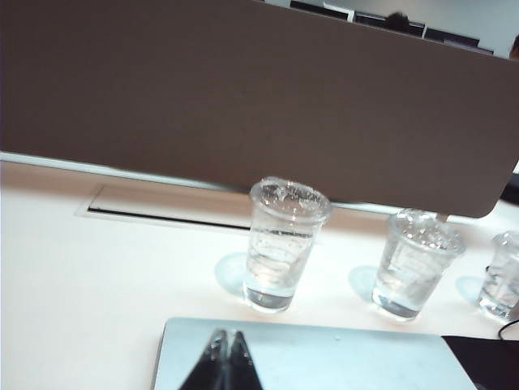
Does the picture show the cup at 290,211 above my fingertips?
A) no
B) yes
B
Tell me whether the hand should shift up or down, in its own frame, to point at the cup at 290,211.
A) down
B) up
A
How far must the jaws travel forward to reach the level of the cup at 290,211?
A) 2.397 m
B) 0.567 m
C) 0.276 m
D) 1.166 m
C
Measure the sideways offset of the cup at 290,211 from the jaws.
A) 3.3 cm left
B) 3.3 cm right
B
